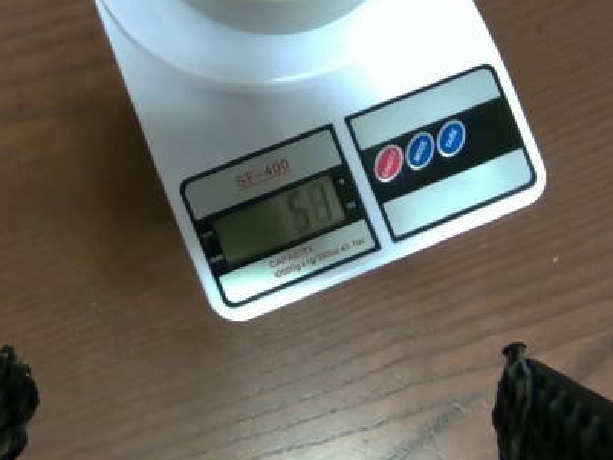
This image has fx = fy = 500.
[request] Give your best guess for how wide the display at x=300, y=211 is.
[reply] About 2.0 centimetres, judging by the image.
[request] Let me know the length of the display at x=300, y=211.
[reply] Looks like 5.1 centimetres.
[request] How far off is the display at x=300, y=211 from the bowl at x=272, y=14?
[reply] Close to 7.7 centimetres.
